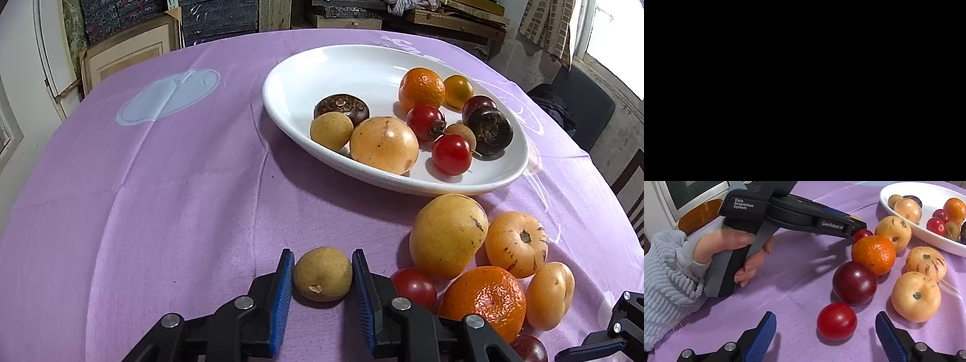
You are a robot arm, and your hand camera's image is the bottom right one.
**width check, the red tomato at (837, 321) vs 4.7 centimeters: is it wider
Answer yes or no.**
No

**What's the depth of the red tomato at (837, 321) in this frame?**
~11.8 centimeters

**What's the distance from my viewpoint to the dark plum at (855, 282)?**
~13.3 centimeters

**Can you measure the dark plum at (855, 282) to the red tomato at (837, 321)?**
~3.5 centimeters

